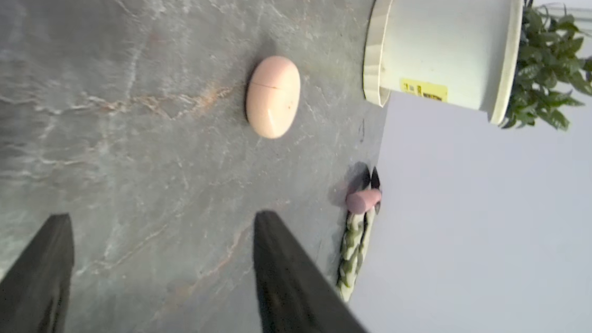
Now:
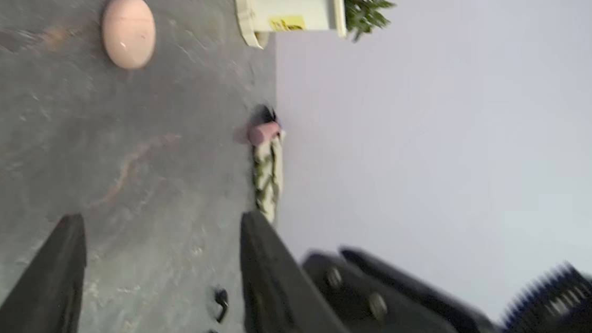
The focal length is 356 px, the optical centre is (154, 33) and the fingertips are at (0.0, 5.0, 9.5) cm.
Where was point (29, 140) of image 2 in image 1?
[168, 209]
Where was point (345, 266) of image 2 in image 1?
out of view
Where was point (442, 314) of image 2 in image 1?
out of view
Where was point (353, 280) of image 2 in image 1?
out of view
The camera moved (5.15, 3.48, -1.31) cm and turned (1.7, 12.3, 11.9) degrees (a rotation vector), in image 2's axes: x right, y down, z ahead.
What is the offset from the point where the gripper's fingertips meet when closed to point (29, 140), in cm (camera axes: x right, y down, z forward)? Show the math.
Same point in image 1: (168, 209)
Lens distortion: small
Corrected for the turn = (168, 209) rotated by (-1.7, -12.3, -11.9) degrees = (129, 224)
Shift in x = 129 - 29 = 100 px
Pixels from centre = 129 - 154 = -25 px
Depth = (focal length * move right - pixels from centre * move ahead) / shift = (356 * 5.15 - (-25) * (-1.31)) / 100 = (1833.4 - 32.75) / 100 = 1800.65 / 100 = 18.0 cm
Right of the camera: about -6.3 cm
Down from the camera: about 5.1 cm
From the fingertips = (right, down, depth) - fingertips = (-6.3, 5.1, 18.0) - (0.0, 5.0, 9.5) = (-6.3, 0.1, 8.5) cm
If I closed now, would that point be between the fingertips? no
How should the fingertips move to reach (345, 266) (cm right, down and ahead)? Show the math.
Same point in image 1: out of view, so can't triangulate
Depth: about 14.4 cm
Right of the camera: about 7.7 cm
Down from the camera: about 8.8 cm
From the fingertips = (right, down, depth) - fingertips = (7.7, 8.8, 14.4) - (0.0, 5.0, 9.5) = (7.7, 3.8, 4.9) cm
If I closed now, would that point be between the fingertips? no
